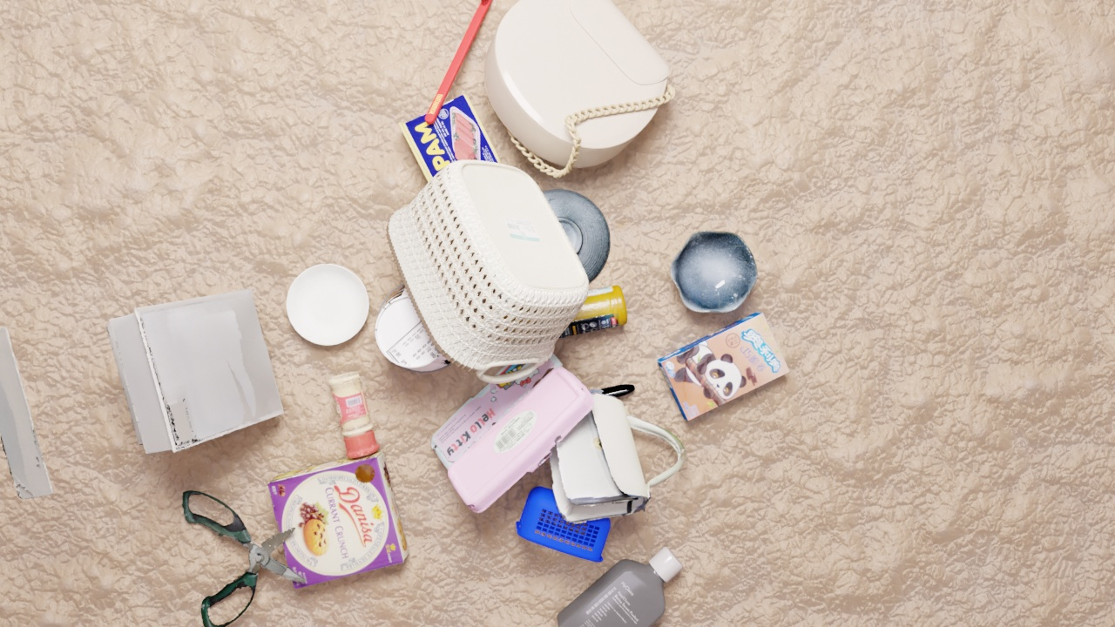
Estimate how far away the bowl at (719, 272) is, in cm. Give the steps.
Opposite edges: (671, 272), (757, 272)
Physical size ≈ 11.2 cm
Apparent size = 757 - 671 = 86 px
Focal length ≈ 800 px
Distance from the camera = focal length × physical size / apparent size = 800 × 11.2 / 86 = 104.2 cm
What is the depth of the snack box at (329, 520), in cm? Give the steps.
Opposite edges: (279, 530), (395, 503)
Physical size ≈ 15.3 cm
Apparent size = √((395 - 279)² + (530 - 503)²) = 119 px
Distance from the camera = focal length × physical size / apparent size = 800 × 15.3 / 119 = 102.9 cm
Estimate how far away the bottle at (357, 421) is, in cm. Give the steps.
Opposite edges: (344, 373), (364, 457)
Physical size ≈ 11.1 cm
Apparent size = √((364 - 344)² + (457 - 373)²) = 86 px
Distance from the camera = focal length × physical size / apparent size = 800 × 11.1 / 86 = 103.3 cm
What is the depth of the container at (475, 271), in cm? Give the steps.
Opposite edges: (439, 171), (543, 363)
Physical size ≈ 25.3 cm
Apparent size = √((543 - 439)² + (363 - 171)²) = 218 px
Distance from the camera = focal length × physical size / apparent size = 800 × 25.3 / 218 = 92.8 cm
